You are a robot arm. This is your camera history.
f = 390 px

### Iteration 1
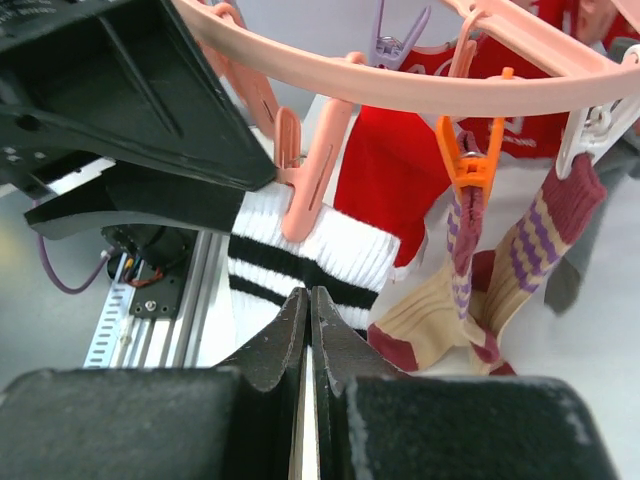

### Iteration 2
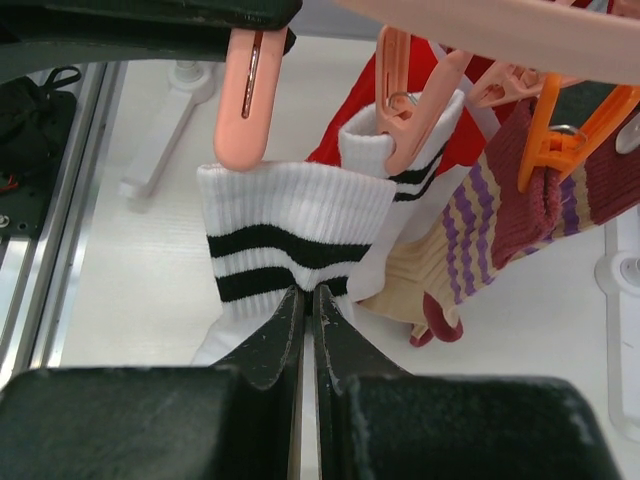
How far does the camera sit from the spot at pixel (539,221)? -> 6.1 inches or so.
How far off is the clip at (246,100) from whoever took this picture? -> The clip at (246,100) sits about 4.3 inches away.
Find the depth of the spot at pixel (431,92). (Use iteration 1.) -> Looks like 5.5 inches.
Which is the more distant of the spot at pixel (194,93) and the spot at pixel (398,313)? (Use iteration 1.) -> The spot at pixel (398,313) is further away.
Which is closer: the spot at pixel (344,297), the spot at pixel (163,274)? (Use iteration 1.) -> I'd say the spot at pixel (344,297).
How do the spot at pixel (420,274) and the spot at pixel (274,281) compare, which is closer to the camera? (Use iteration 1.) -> The spot at pixel (274,281), I think.
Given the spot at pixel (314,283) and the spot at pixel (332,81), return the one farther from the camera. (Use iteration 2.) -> The spot at pixel (332,81) is further away.
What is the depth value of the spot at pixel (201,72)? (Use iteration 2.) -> 19.6 inches or so.
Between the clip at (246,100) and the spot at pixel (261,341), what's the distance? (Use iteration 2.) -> About 2.6 inches apart.
